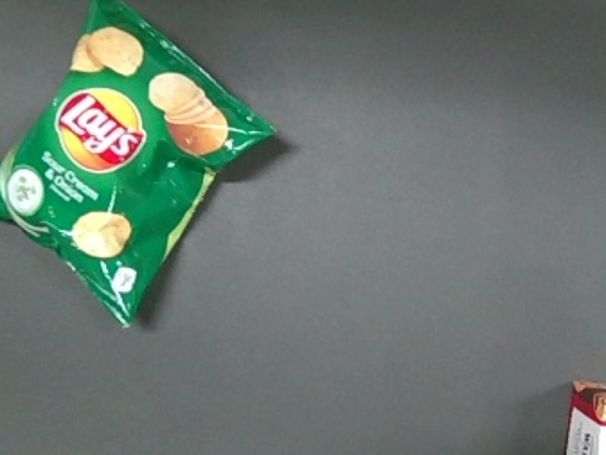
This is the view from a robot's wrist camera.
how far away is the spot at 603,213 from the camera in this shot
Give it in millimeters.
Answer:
I'd say 555 mm.
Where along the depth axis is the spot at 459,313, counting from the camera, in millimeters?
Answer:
The spot at 459,313 sits about 566 mm away.
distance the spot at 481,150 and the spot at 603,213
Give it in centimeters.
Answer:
I'd say 11.5 cm.
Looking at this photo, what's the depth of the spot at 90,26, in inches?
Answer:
Somewhere near 22.3 in.
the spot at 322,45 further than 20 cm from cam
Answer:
yes
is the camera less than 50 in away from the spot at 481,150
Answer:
yes
